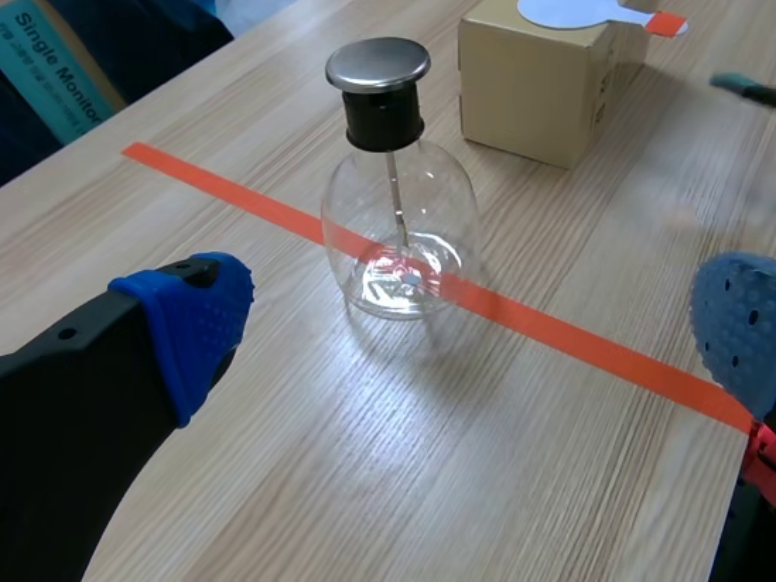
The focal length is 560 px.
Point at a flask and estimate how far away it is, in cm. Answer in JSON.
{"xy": [397, 245], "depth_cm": 30.6}
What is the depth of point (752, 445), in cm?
27.6
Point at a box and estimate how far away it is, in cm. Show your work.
Location: (530, 79)
Edge pixels: (467, 13), (611, 81)
Apparent span = √((611 − 467)² + (81 − 13)²) = 159 px
Actual span ≈ 11.9 cm
Depth = focal length × actual span ÷ apparent span = 560 × 11.9 ÷ 159 = 41.9 cm
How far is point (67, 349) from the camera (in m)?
0.069
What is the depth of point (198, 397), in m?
0.096
